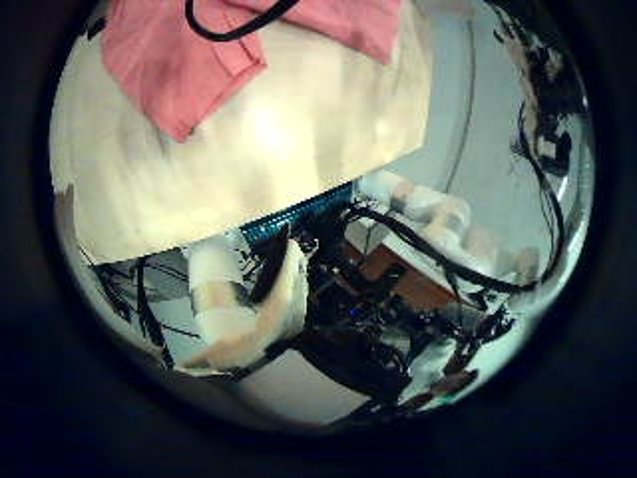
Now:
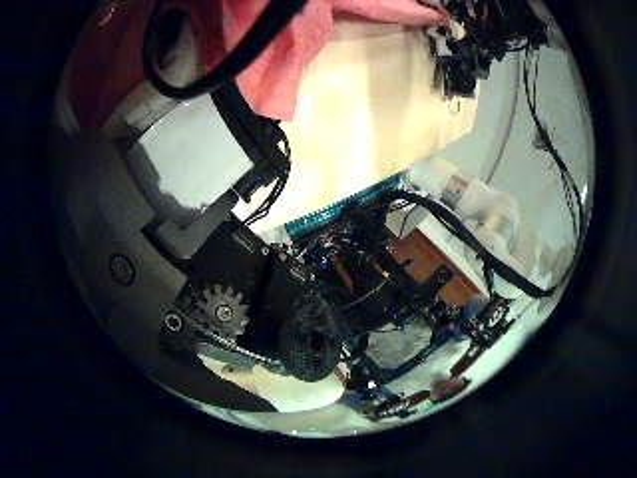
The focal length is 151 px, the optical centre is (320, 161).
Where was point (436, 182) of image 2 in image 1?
[385, 192]
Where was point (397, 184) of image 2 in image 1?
[348, 196]
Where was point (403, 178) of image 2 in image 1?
[354, 190]
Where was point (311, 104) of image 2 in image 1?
[263, 120]
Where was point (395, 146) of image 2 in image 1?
[339, 159]
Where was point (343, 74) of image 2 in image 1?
[290, 98]
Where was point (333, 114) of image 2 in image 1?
[281, 129]
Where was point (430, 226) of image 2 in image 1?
[395, 241]
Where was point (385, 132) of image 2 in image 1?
[328, 146]
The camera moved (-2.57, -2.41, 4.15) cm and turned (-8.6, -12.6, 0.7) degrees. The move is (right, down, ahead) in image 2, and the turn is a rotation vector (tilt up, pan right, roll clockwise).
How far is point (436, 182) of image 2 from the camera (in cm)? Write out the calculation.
In image 1: (385, 192)
Lens distortion: too large to triangulate
Depth ≈ 29.7 cm
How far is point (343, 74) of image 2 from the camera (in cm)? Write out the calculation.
In image 1: (290, 98)
Lens distortion: too large to triangulate
Depth ≈ 15.3 cm
